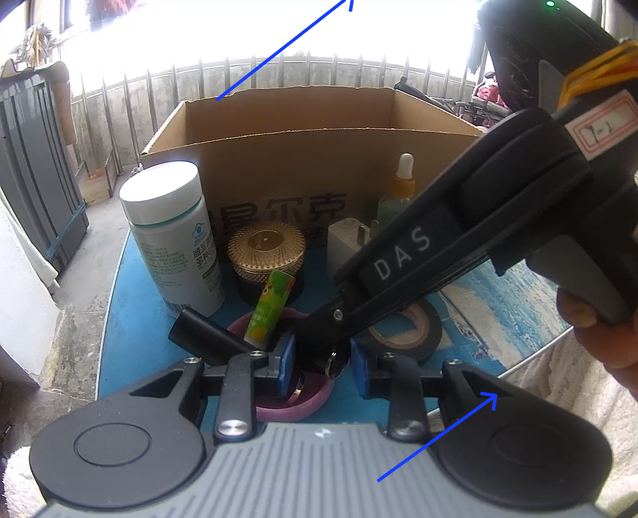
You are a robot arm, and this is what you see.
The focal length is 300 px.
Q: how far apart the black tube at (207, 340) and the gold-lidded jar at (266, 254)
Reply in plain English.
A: The Euclidean distance from the black tube at (207, 340) to the gold-lidded jar at (266, 254) measures 8.6 cm.
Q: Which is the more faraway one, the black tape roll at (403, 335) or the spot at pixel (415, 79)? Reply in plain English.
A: Of the black tape roll at (403, 335) and the spot at pixel (415, 79), the camera is farther from the spot at pixel (415, 79).
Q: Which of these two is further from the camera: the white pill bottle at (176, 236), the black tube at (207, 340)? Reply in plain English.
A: Looking at the white pill bottle at (176, 236) and the black tube at (207, 340), the one further back is the white pill bottle.
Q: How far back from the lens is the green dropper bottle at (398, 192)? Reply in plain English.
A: Measured from the camera, the green dropper bottle at (398, 192) is 23.7 cm away.
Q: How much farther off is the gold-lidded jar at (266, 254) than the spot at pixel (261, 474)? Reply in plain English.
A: Relative to the spot at pixel (261, 474), the gold-lidded jar at (266, 254) is further back by 16.7 cm.
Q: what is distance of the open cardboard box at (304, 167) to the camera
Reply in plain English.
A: Looking through the camera, the open cardboard box at (304, 167) is about 21.4 cm away.
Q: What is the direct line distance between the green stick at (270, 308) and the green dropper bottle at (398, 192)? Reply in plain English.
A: The distance from the green stick at (270, 308) to the green dropper bottle at (398, 192) is 14.5 cm.
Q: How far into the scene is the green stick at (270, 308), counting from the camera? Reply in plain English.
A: The green stick at (270, 308) appears at a camera distance of 16.8 cm.
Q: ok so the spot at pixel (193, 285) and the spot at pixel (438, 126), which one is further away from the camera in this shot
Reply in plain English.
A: In this photo, of the spot at pixel (193, 285) and the spot at pixel (438, 126), the more distant one is the spot at pixel (438, 126).
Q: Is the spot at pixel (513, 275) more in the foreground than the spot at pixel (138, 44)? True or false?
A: True.
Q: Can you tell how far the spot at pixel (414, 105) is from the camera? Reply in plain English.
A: The spot at pixel (414, 105) has a depth from the camera of 33.8 cm.
